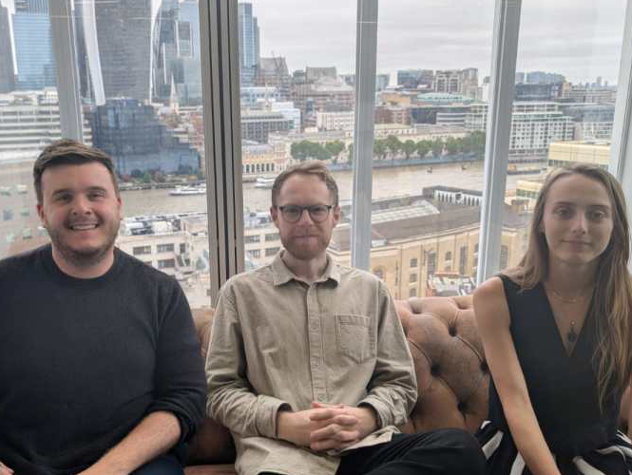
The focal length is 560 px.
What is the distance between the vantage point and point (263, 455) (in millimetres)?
1500

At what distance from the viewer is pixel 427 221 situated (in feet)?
8.15

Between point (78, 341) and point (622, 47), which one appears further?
point (622, 47)

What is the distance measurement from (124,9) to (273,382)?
1.44 metres

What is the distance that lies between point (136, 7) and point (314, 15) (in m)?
0.66

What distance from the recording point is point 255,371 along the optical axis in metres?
1.65

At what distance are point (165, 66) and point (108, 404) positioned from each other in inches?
49.5

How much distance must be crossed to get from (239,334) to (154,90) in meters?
1.02

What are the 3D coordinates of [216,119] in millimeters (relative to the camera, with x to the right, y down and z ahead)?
(-382, -449, 2138)

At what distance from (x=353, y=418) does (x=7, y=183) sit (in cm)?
156

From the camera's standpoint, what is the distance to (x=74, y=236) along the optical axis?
4.78 ft

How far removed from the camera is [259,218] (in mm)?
2268

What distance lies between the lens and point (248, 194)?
7.34 feet

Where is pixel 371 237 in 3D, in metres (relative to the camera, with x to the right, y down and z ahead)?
(0.23, 0.00, 2.43)

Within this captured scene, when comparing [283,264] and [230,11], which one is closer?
[283,264]

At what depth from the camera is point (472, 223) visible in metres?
2.55

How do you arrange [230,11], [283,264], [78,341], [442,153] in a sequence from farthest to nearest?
1. [442,153]
2. [230,11]
3. [283,264]
4. [78,341]

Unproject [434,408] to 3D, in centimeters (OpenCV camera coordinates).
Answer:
(38, 56, 184)

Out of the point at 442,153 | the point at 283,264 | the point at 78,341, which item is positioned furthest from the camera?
the point at 442,153

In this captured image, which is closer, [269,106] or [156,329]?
[156,329]

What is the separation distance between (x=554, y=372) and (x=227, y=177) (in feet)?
4.34

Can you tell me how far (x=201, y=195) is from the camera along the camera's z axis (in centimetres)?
222

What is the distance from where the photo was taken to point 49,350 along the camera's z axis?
1.42m
